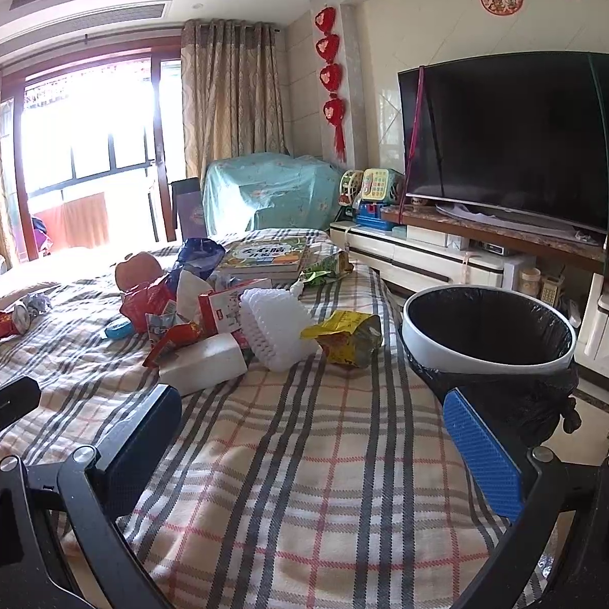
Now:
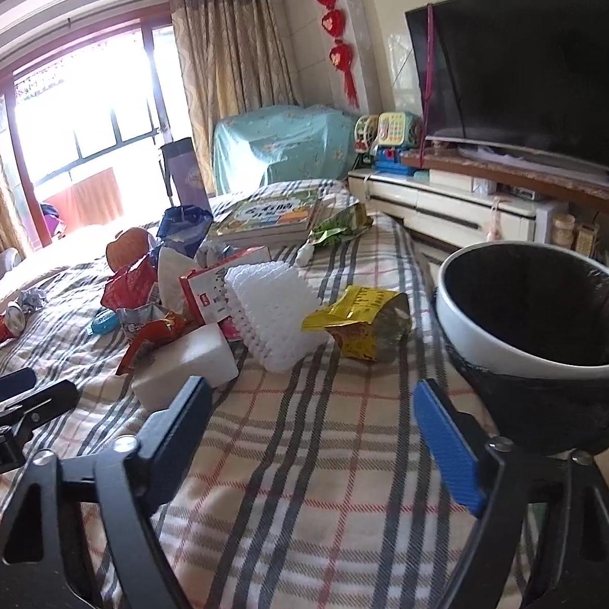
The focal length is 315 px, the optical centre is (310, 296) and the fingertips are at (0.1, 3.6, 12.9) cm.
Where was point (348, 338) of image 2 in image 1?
[333, 347]
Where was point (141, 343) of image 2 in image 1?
[165, 343]
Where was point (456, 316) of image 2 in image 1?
[417, 334]
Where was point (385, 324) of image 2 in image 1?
[361, 341]
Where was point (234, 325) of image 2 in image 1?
[244, 335]
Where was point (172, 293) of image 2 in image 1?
[188, 309]
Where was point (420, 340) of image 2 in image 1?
[388, 352]
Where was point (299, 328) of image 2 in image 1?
[298, 337]
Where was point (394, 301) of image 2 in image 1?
[369, 321]
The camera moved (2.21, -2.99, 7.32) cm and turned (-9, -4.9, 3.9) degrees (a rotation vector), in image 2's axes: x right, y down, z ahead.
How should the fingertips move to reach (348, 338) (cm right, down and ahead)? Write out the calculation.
Same point in image 1: (333, 347)
Lens distortion: small
Without the rotation = (333, 347) rotated by (9, 4.9, -3.9) degrees = (362, 295)
Shift in y = 295 - 338 = -43 px
Pixels from centre = 295 - 296 = -1 px
Depth = (focal length * move down - pixels from centre * move ahead) / shift = (315 * (-2.99) - (-1) * 7.32) / (-43) = (-941.85 - (-7.32)) / (-43) = -934.53 / (-43) = 21.7 cm
Right of the camera = (x - centre x) * depth / focal length = (348 - 310) * 21.7 / 315 = 2.6 cm
Down from the camera = (y - centre y) * depth / focal length = (338 - 296) * 21.7 / 315 = 2.9 cm
Offset = (right, down, depth) - fingertips = (2.6, 2.9, 21.7) - (0.1, 3.6, 12.9) = (2.5, -0.7, 8.8) cm
Between the fingers? no
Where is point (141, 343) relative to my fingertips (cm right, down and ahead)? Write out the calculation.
Same point in image 1: (165, 343)
Lens distortion: too large to triangulate
Depth by eye ≈ 22.7 cm
Right of the camera ≈ -13.8 cm
Down from the camera ≈ 3.8 cm
Offset = (right, down, depth) - fingertips = (-13.8, 3.8, 22.7) - (0.1, 3.6, 12.9) = (-13.9, 0.2, 9.8) cm
Between the fingers? no
